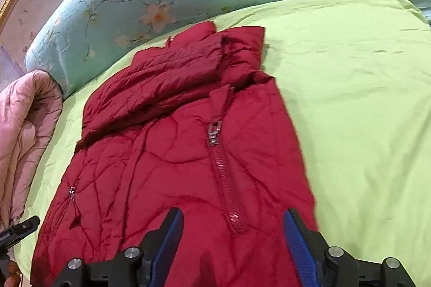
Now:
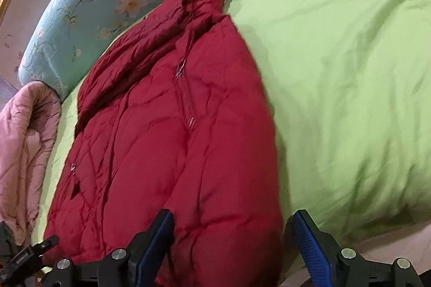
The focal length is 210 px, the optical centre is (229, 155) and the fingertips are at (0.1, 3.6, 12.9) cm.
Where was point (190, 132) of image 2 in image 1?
[232, 235]
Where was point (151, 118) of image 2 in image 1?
[181, 190]
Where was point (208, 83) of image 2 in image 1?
[255, 178]
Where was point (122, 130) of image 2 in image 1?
[140, 184]
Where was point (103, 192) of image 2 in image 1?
[113, 244]
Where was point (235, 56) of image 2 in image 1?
[288, 151]
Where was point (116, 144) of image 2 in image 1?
[132, 198]
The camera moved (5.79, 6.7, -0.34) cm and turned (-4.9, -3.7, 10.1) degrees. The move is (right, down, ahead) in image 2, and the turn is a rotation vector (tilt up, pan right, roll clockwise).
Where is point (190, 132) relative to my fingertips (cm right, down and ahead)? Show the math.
Match in image 1: (232, 235)
Lens distortion: small
With the camera's turn undone = (232, 235) rotated by (4.9, 3.7, -10.1) degrees = (257, 213)
Parallax in y = 213 − 132 = 81 px
Pixels from centre = 213 − 155 = 58 px
Depth = (focal length × move down − pixels from centre × move ahead) ÷ parallax = (210 × 6.7 − 58 × (-0.34)) ÷ 81 = (1407 − (-19.72)) ÷ 81 = 1426.72 ÷ 81 = 17.6 cm
Right of the camera = (x − centre x) × depth ÷ focal length = (190 − 229) × 17.6 ÷ 210 = -3.3 cm
Down from the camera = (y − centre y) × depth ÷ focal length = (132 − 155) × 17.6 ÷ 210 = -1.9 cm
Offset = (right, down, depth) − fingertips = (-3.3, -1.9, 17.6) − (0.1, 3.6, 12.9) = (-3.4, -5.5, 4.7) cm
If I closed now, would that point be between the fingertips? no
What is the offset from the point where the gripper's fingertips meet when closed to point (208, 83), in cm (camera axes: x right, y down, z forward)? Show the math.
Match in image 1: (255, 178)
Lens distortion: small
With the camera's turn undone = (255, 178) rotated by (4.9, 3.7, -10.1) degrees = (271, 154)
Parallax in y = 154 − 83 = 71 px
Pixels from centre = 154 − 155 = -1 px
Depth = (focal length × move down − pixels from centre × move ahead) ÷ parallax = (210 × 6.7 − (-1) × (-0.34)) ÷ 71 = (1407 − 0.34) ÷ 71 = 1406.66 ÷ 71 = 19.8 cm
Right of the camera ≈ -2.1 cm
Down from the camera ≈ -7.1 cm
Offset = (right, down, depth) − fingertips = (-2.1, -7.1, 19.8) − (0.1, 3.6, 12.9) = (-2.2, -10.7, 6.9) cm
If I closed now, would that point be between the fingertips? no
